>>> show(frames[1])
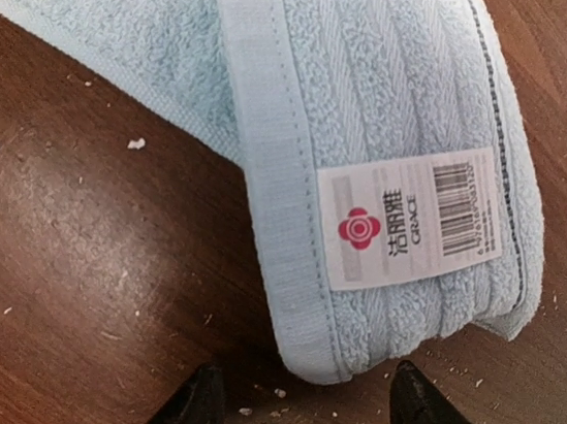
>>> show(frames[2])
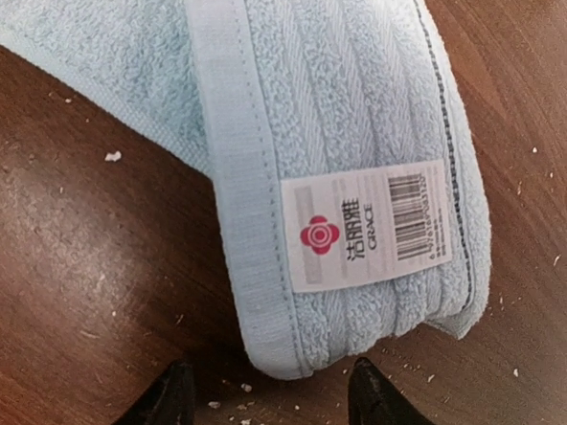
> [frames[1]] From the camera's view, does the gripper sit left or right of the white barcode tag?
left
